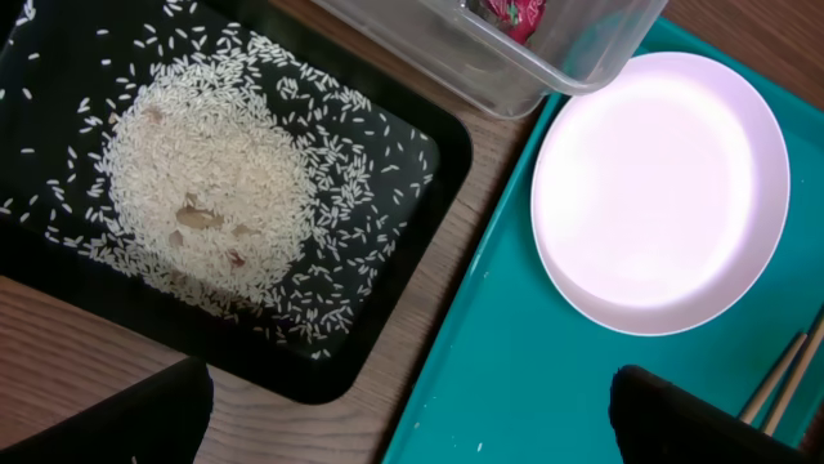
Q1. Pulling the round white plate at [662, 179] toward the side edge of the photo it's closest to: left or right?
A1. right

Q2. Compared with the right side of the image, does the left side show more or less of the round white plate at [662, 179]?
A2. less

